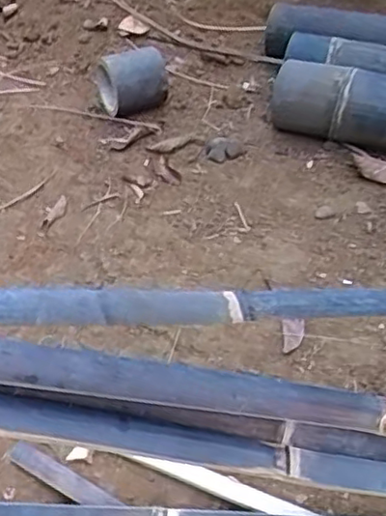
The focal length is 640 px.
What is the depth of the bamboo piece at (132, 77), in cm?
104.0
